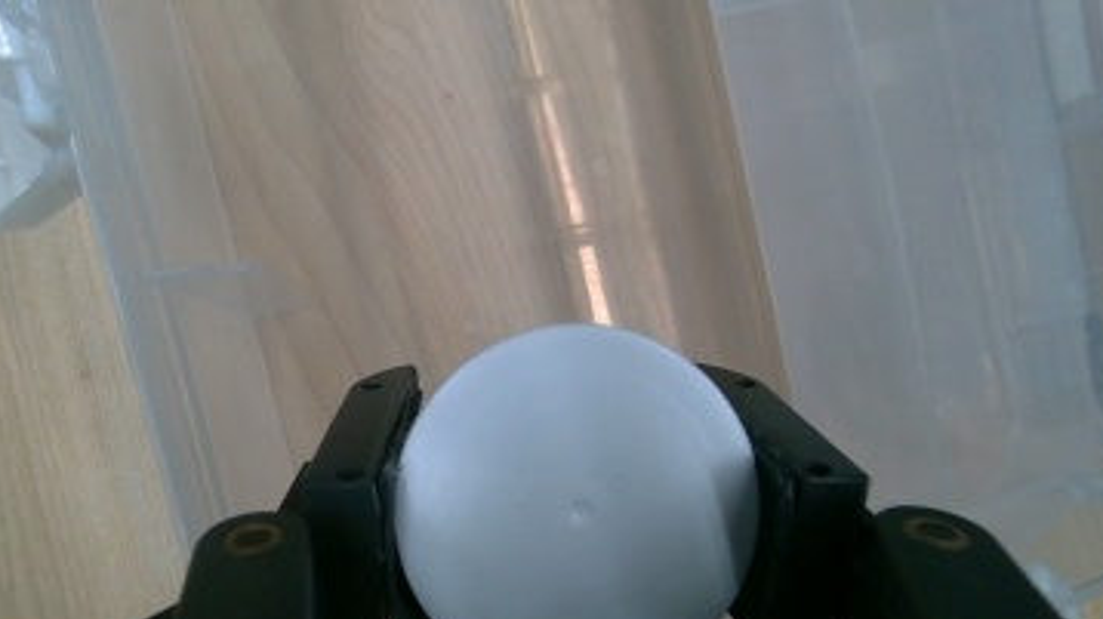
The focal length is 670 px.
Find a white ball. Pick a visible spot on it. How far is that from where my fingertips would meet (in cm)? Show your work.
Where the fingertips would meet: at (547, 421), depth ≈ 11.2 cm
White ball: at (580, 491), depth ≈ 7.7 cm
Ahead = object depth − fingertip depth = 7.7 − 11.2 = -3.5 cm
Right of the fingertips ≈ 0.1 cm
Down from the fingertips ≈ 0.5 cm
Total distance = √(ahead² + right² + down²) = √((-3.5)² + 0.1² + 0.5²) = 3.5 cm
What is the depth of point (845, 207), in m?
0.250
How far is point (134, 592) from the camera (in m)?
0.207
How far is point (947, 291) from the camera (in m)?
0.259
